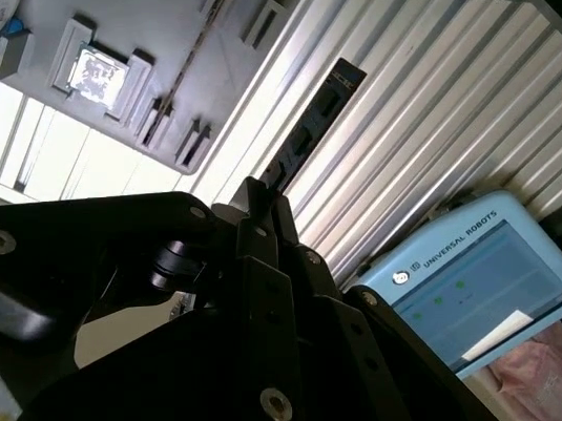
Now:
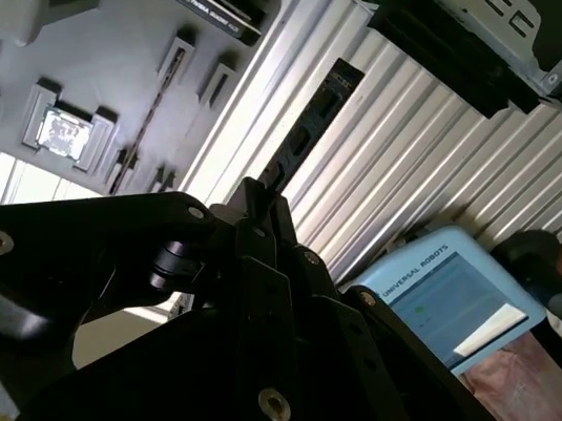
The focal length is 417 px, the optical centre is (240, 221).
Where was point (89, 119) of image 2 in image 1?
[125, 60]
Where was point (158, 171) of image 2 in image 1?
[193, 123]
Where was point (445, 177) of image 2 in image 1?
[495, 141]
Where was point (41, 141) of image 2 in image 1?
[73, 83]
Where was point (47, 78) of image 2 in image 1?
[83, 14]
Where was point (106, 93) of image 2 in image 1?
[144, 33]
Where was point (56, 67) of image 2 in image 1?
[93, 2]
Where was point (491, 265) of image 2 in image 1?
[539, 236]
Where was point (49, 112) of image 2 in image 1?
[84, 51]
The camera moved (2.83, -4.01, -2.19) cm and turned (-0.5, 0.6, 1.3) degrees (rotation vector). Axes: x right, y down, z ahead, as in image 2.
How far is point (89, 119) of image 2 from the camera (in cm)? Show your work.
Match in image 1: (125, 60)
Lens distortion: small
Without the rotation = (125, 60) rotated by (0.5, -0.6, -1.3) degrees = (116, 58)
Disparity in y = 58 - 119 = -61 px
Pixels from centre = 58 - 221 = -163 px
Depth = (focal length · move down - pixels from centre · move ahead) / disparity = (417 · (-4.01) - (-163) · (-2.19)) / (-61) = (-1672.17 - 356.97) / (-61) = -2029.14 / (-61) = 33.3 cm
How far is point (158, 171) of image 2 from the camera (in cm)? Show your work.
Match in image 1: (193, 123)
Lens distortion: small
Without the rotation = (193, 123) rotated by (0.5, -0.6, -1.3) degrees = (186, 120)
Disparity in y = 120 - 171 = -51 px
Pixels from centre = 120 - 221 = -101 px
Depth = (focal length · move down - pixels from centre · move ahead) / disparity = (417 · (-4.01) - (-101) · (-2.19)) / (-51) = (-1672.17 - 221.19) / (-51) = -1893.36 / (-51) = 37.1 cm
